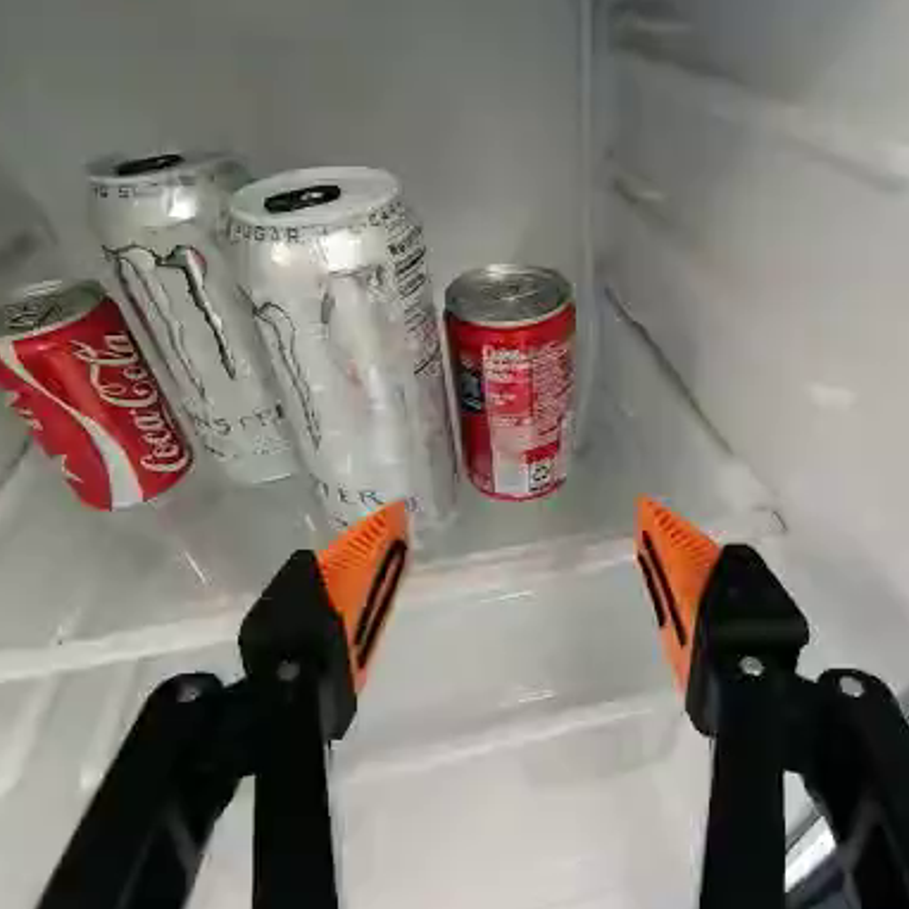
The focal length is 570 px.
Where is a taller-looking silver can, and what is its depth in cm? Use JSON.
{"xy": [327, 241], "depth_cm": 17.3}
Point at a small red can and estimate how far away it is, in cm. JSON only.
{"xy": [508, 312], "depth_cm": 23.2}
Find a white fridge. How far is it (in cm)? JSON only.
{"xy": [867, 122], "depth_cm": 18.4}
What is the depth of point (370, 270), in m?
0.182
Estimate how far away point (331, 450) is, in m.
0.220
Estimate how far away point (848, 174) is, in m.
0.195
